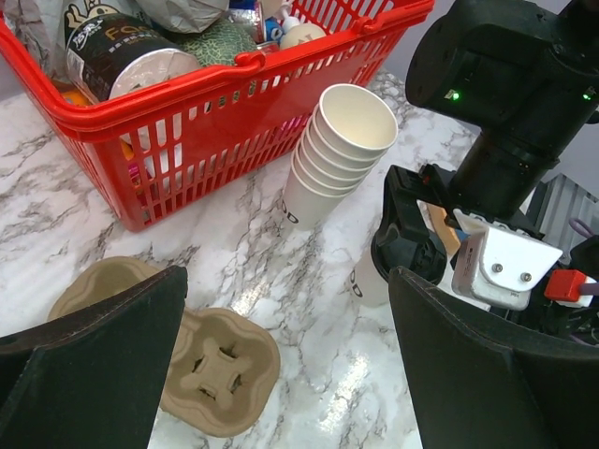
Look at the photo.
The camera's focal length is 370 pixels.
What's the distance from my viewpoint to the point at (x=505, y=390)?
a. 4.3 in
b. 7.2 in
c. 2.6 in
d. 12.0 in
c. 2.6 in
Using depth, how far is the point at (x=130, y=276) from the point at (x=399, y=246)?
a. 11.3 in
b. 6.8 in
a. 11.3 in
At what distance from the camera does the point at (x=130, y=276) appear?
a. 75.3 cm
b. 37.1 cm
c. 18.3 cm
b. 37.1 cm
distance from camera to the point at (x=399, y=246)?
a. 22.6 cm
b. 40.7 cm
b. 40.7 cm
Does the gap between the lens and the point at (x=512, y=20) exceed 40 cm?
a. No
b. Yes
a. No
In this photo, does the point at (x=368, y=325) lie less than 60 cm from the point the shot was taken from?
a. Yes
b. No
a. Yes
